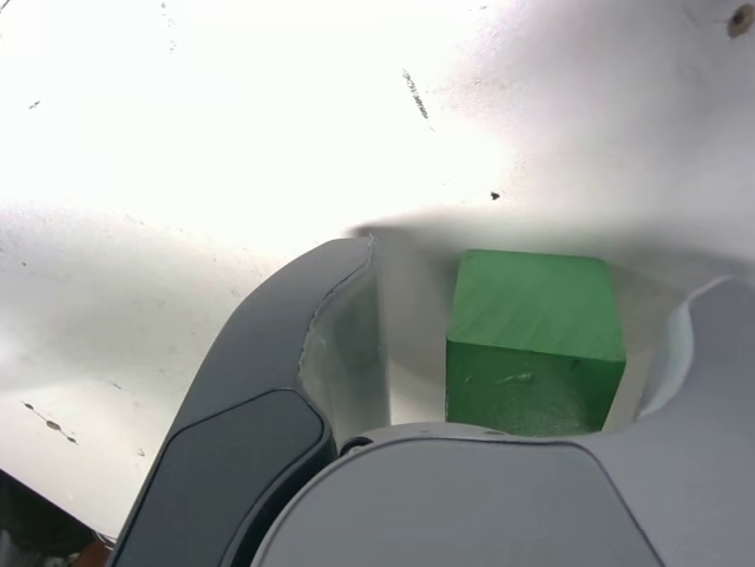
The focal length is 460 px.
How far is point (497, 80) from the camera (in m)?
0.11
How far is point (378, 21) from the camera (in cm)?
10.6
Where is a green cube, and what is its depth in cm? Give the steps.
Pixel: (537, 338)
Endpoints: (446, 338), (624, 350)
Size in the image = √((624 - 446)² + (350 - 338)²) = 178 px
True size ≈ 3.9 cm
Distance from the camera = focal length × true size / size in the image = 460 × 3.9 / 178 = 10.1 cm
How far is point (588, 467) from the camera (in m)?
0.06
